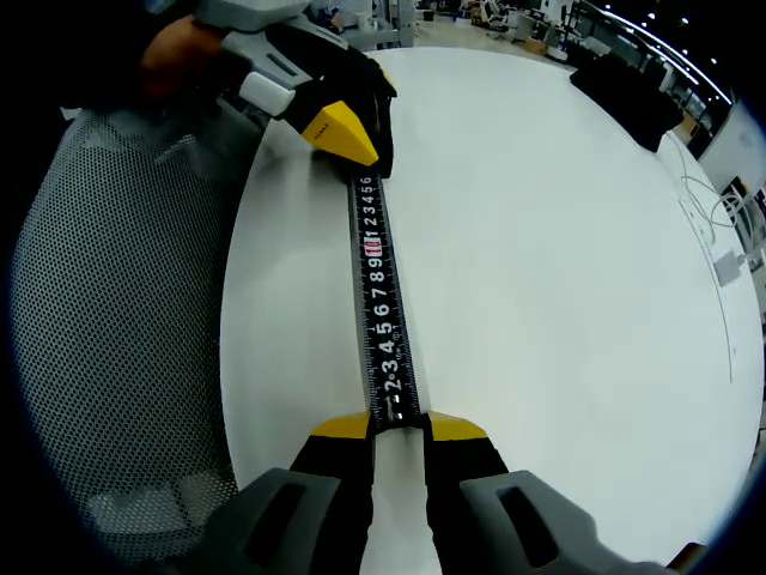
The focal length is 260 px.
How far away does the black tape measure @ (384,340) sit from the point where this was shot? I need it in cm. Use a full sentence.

The estimated depth of the black tape measure @ (384,340) from the camera is 12.5 centimetres.

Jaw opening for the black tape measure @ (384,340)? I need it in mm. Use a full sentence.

A grasp on the black tape measure @ (384,340) requires a jaw opening of about 23 millimetres.

